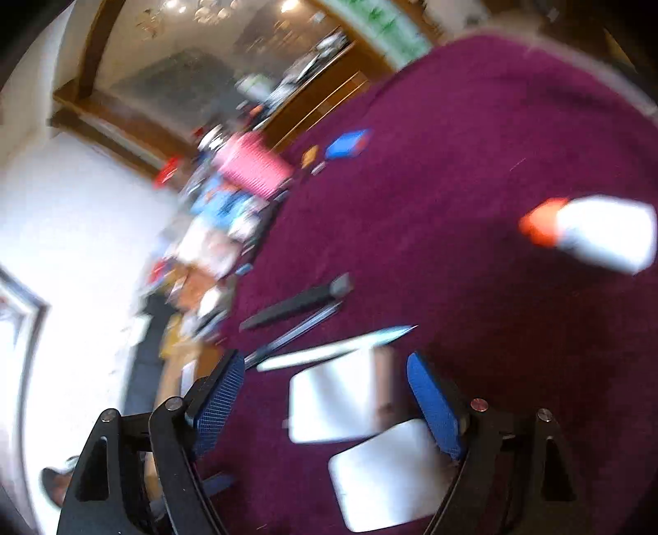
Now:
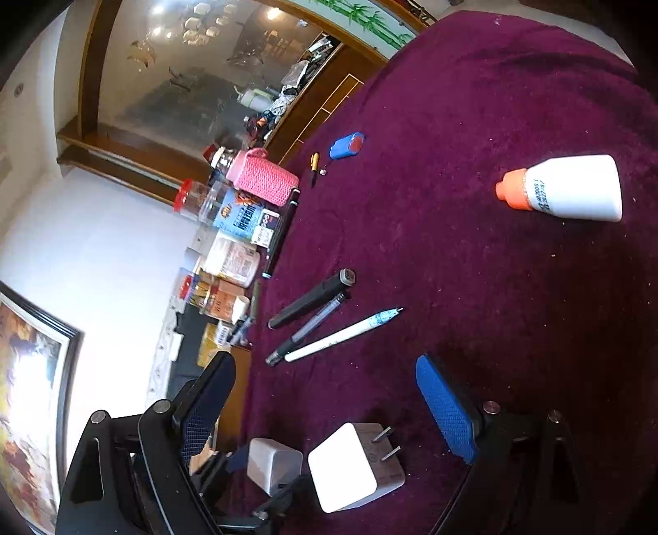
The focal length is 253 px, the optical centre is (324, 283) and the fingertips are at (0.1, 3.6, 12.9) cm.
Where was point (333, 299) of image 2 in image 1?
[323, 309]
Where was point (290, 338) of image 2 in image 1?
[268, 344]
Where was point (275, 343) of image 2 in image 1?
[251, 346]
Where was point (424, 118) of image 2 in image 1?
[437, 130]
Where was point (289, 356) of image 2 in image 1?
[266, 364]
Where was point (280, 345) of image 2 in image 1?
[256, 349]
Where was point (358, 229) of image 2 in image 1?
[354, 236]
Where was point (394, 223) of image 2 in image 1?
[396, 235]
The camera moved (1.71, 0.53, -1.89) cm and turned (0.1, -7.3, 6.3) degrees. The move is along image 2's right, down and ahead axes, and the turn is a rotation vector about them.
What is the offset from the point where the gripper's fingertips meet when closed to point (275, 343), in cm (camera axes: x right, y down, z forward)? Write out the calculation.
Same point in image 1: (251, 346)
Lens distortion: too large to triangulate
Depth ≈ 30.1 cm
Right of the camera ≈ -6.0 cm
Down from the camera ≈ 7.4 cm
Offset = (right, down, depth) - fingertips = (-6.0, 7.4, 30.1) - (0.1, 3.6, 12.9) = (-6.1, 3.8, 17.2) cm
Between the fingers? no
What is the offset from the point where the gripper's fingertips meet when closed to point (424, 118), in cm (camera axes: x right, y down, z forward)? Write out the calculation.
Same point in image 1: (437, 130)
Lens distortion: large, but it has little effect on this depth
Corrected for the turn = (437, 130) rotated by (-0.1, 7.3, -6.3) degrees = (459, 107)
Disparity in x = 459 - 424 = 35 px
Pixels from centre = 459 - 324 = 135 px
Depth = (focal length * move right - pixels from centre * move ahead) / disparity = (253 * 1.71 - 135 * (-1.89)) / 35 = (432.63 - (-255.15)) / 35 = 687.78 / 35 = 19.7 cm
Right of the camera ≈ 9.8 cm
Down from the camera ≈ -16.4 cm
Offset = (right, down, depth) - fingertips = (9.8, -16.4, 19.7) - (0.1, 3.6, 12.9) = (9.7, -20.0, 6.8) cm
Between the fingers? no
